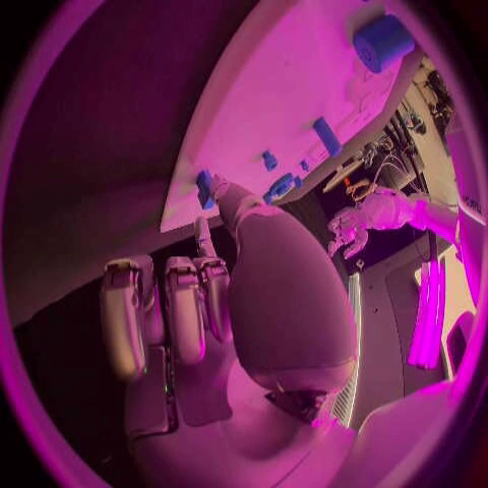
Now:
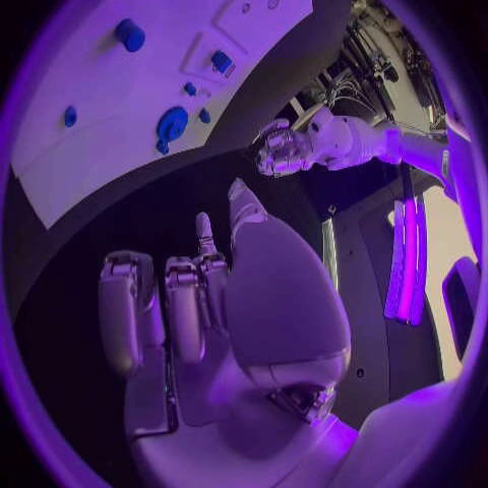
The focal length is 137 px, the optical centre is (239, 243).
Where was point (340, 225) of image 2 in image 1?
[366, 282]
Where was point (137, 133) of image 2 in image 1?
[263, 185]
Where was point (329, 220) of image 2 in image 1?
[357, 274]
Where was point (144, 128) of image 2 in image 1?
[268, 183]
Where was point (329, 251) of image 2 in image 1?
[355, 304]
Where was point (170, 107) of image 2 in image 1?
[287, 172]
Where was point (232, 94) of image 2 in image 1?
[316, 167]
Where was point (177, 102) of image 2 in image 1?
[292, 170]
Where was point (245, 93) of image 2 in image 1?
[322, 165]
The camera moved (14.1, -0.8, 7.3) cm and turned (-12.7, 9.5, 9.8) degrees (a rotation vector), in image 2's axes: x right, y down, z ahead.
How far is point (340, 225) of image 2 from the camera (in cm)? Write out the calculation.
In image 1: (366, 282)
Lens distortion: too large to triangulate
Estimated depth ≈ 205.3 cm
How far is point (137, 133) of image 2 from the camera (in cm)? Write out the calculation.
In image 1: (263, 185)
Lens distortion: too large to triangulate
Estimated depth ≈ 14.9 cm
